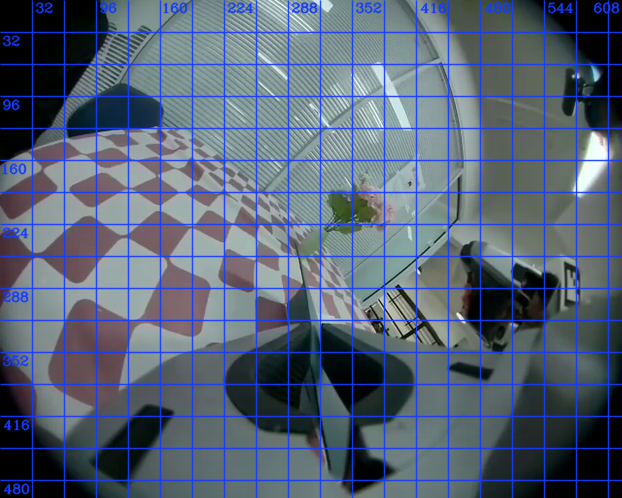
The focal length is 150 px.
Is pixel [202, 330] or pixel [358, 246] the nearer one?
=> pixel [202, 330]
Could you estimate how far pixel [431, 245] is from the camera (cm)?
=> 174.9cm
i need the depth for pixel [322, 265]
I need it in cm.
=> 61.4cm
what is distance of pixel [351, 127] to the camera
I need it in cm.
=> 65.2cm
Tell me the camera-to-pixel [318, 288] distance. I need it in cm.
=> 42.2cm
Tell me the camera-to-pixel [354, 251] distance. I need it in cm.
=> 127.5cm
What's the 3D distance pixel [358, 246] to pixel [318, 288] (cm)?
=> 92.7cm
